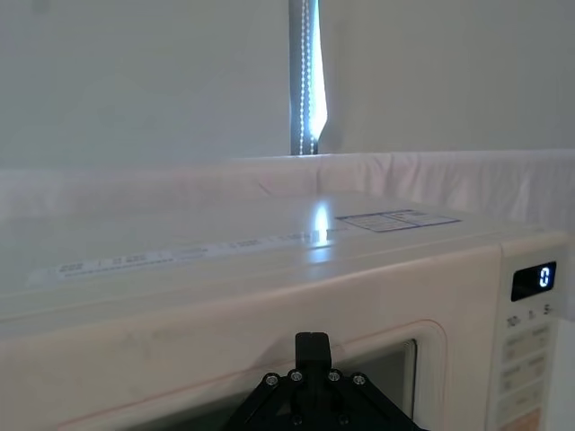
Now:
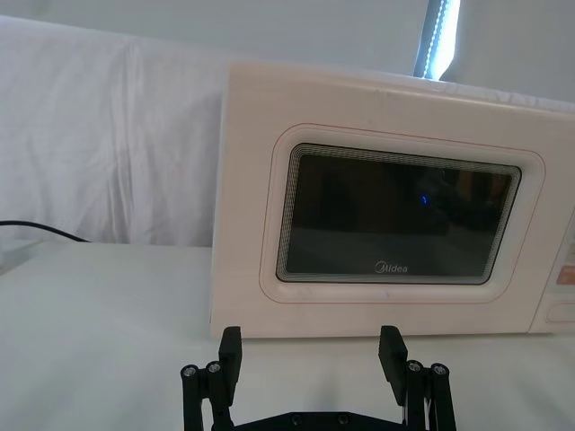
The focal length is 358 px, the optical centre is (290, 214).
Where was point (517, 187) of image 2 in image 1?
[415, 362]
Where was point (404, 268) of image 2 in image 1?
out of view
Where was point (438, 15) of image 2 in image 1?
[302, 74]
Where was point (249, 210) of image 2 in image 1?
out of view
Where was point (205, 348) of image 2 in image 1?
out of view
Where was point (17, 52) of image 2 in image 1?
out of view
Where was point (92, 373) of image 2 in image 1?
out of view
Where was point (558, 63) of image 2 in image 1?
[429, 107]
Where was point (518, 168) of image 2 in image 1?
[412, 340]
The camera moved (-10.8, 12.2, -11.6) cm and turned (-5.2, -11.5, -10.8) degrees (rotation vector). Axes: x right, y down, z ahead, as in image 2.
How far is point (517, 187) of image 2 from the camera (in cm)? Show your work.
Match in image 1: (415, 362)
Lens distortion: small
Without the rotation = (415, 362) rotated by (5.2, 11.5, 10.8) degrees = (466, 365)
Disparity in y = 365 - 187 = 178 px
Pixels from centre = 365 - 214 = 151 px
Depth = (focal length * move down - pixels from centre * move ahead) / disparity = (358 * 12.2 - 151 * (-11.6)) / 178 = (4367.6 - (-1751.6)) / 178 = 6119.2 / 178 = 34.4 cm
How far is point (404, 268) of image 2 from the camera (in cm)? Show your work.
Match in image 1: out of view, so can't triangulate
Depth: about 34.9 cm
